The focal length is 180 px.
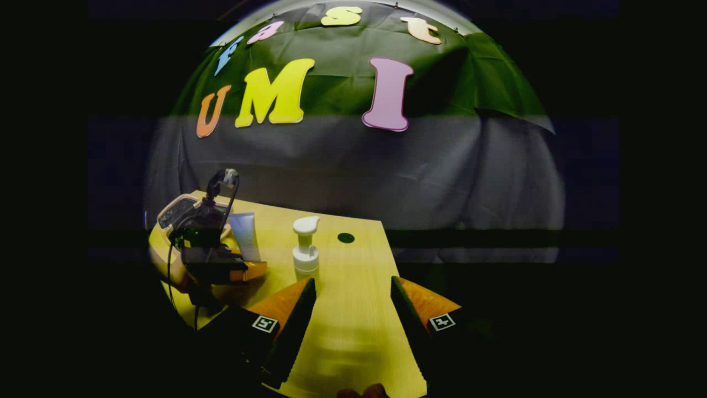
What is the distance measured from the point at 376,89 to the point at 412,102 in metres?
0.148

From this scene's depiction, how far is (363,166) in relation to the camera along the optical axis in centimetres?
65.4

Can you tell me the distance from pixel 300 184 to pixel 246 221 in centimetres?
45.8

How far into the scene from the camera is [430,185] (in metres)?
0.698

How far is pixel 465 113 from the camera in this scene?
0.543 m

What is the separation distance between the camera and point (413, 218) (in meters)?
0.782

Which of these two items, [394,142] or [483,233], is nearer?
[394,142]

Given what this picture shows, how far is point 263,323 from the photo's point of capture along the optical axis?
67mm

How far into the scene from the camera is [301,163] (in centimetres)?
65.6

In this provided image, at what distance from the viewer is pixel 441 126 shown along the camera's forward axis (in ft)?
1.885

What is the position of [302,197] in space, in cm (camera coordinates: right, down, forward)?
(-19.0, -8.9, 74.1)

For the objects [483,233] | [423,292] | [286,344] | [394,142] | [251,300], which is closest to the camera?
[286,344]

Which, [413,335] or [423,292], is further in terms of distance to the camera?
[423,292]

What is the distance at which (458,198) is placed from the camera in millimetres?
735

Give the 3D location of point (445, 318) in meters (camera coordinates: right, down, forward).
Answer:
(0.049, 0.059, 0.068)

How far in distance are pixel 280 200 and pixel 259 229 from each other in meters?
0.238

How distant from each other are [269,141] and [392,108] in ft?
1.589

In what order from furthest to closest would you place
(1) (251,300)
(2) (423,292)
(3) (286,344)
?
(1) (251,300)
(2) (423,292)
(3) (286,344)

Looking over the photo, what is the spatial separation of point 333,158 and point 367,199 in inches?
9.21

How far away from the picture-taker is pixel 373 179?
684 millimetres

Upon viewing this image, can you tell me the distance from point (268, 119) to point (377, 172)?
495mm

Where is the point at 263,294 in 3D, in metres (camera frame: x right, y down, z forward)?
(-0.179, 0.187, 0.316)
